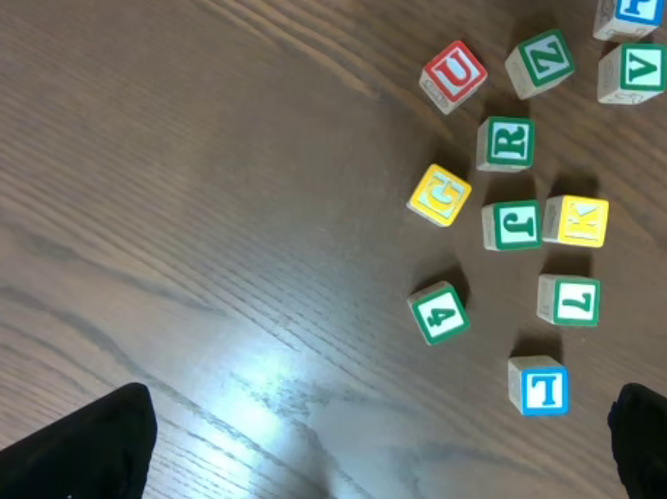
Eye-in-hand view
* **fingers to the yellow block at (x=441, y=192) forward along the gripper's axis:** 0.212 meters.
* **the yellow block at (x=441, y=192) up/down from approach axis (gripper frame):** Down by 0.030 meters.
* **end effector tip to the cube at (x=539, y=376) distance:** 0.236 meters.
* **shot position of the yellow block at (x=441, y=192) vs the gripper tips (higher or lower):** Higher.
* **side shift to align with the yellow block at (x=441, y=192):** Right by 0.040 meters.
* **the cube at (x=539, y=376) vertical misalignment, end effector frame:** Down by 0.136 meters.
